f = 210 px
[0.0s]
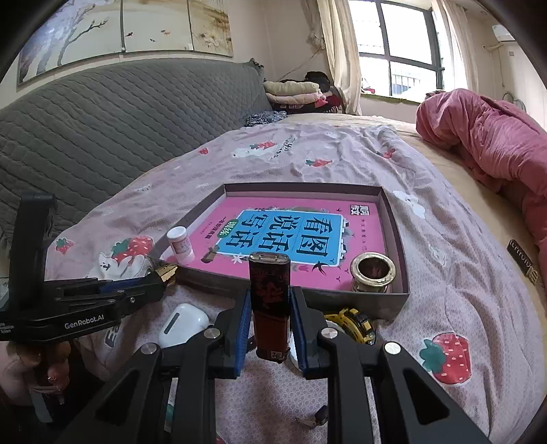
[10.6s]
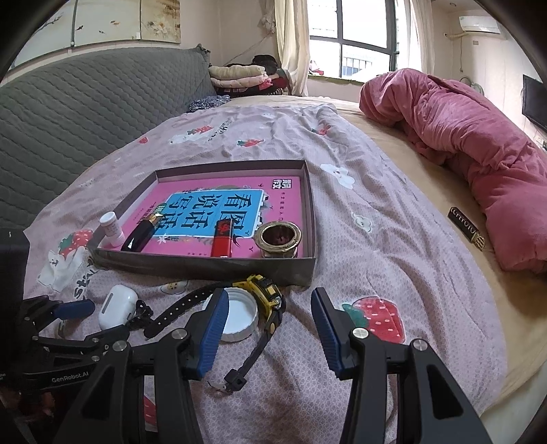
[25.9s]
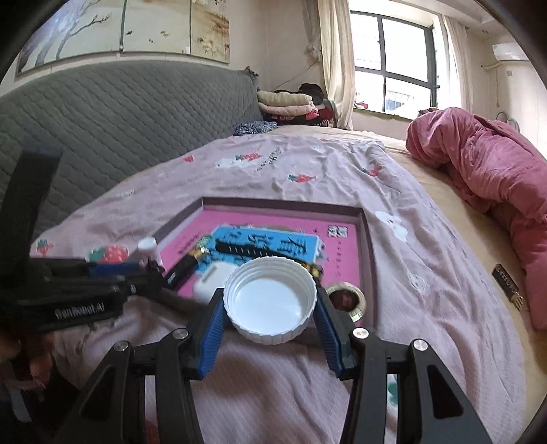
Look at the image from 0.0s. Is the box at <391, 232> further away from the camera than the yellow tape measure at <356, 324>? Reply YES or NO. YES.
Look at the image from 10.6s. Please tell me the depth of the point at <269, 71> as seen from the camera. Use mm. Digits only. 1812
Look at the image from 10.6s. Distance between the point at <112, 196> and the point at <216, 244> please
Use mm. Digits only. 332
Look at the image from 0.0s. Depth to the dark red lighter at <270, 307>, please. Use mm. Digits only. 107
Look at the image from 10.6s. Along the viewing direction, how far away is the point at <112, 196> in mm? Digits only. 358
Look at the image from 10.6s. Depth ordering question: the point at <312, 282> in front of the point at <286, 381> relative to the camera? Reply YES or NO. NO.
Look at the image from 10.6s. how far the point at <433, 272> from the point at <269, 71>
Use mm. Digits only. 2526
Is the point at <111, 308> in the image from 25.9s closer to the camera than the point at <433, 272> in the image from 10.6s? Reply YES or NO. YES.
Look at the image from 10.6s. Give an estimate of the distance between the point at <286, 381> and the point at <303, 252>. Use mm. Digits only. 131
